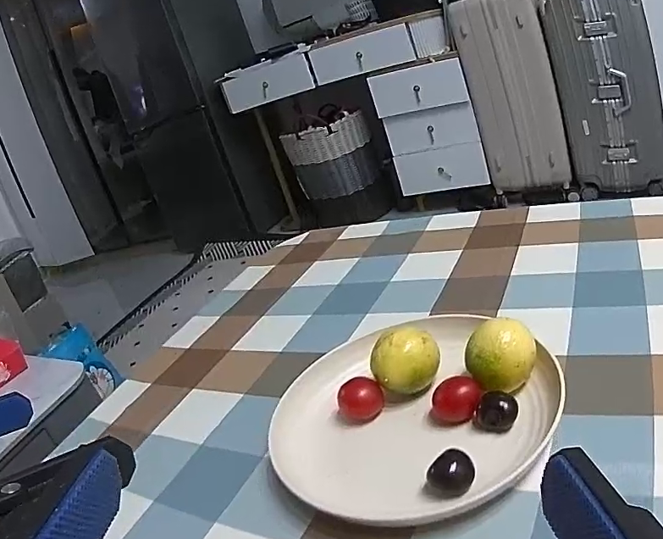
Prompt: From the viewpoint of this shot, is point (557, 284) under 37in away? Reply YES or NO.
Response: YES

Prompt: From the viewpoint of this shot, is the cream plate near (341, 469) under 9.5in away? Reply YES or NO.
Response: NO

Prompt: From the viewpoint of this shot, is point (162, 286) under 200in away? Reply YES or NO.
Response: YES

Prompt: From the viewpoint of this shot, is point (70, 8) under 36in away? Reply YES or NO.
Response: NO

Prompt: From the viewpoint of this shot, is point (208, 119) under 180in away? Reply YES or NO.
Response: YES

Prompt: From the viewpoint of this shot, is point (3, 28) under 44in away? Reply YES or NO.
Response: NO

